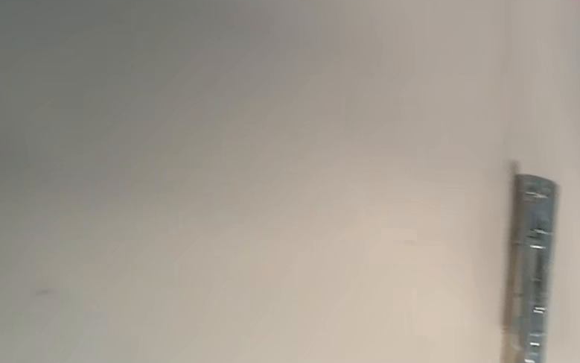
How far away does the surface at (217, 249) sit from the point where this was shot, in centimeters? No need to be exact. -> 19 cm.
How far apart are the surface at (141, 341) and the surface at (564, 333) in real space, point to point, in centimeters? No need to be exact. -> 22 cm.
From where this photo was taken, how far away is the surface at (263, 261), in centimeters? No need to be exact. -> 20 cm.
